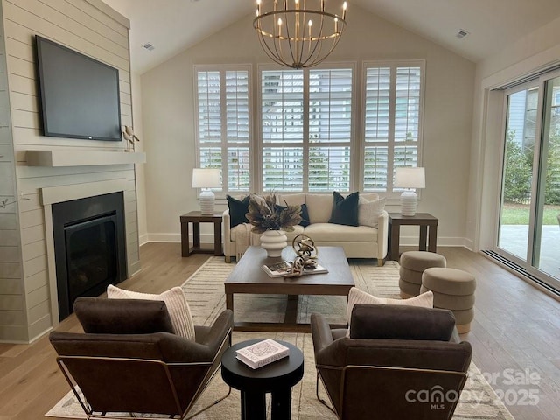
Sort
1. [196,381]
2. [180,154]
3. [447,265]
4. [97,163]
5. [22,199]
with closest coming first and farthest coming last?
1. [196,381]
2. [22,199]
3. [97,163]
4. [447,265]
5. [180,154]

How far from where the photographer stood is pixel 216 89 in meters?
6.30

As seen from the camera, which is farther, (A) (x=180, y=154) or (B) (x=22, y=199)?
(A) (x=180, y=154)

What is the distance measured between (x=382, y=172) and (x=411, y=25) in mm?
2117

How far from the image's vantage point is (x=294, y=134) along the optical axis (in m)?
6.31

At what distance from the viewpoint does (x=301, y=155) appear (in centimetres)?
633

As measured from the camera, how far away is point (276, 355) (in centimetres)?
186

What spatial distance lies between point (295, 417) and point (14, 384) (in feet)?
5.91

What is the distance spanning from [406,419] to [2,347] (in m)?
2.94

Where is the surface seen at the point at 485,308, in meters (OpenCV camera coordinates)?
(1.90, 0.91, 3.77)

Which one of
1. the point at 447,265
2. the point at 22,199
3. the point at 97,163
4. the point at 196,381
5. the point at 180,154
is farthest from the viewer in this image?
the point at 180,154

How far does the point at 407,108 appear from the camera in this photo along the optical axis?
611 centimetres

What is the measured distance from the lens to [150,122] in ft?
21.2

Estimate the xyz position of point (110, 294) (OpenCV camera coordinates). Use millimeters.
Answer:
(-839, 418, 2018)

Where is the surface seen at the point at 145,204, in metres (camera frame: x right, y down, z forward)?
(-2.18, -0.09, 6.62)

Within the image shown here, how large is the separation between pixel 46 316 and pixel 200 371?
2.10m

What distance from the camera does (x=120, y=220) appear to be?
14.9 feet

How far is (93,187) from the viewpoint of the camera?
3992 millimetres

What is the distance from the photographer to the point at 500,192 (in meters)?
5.64

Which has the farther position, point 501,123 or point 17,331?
point 501,123

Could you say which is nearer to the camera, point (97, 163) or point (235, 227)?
point (97, 163)

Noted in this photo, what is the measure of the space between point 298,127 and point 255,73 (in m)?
1.04

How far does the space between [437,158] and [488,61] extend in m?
1.47
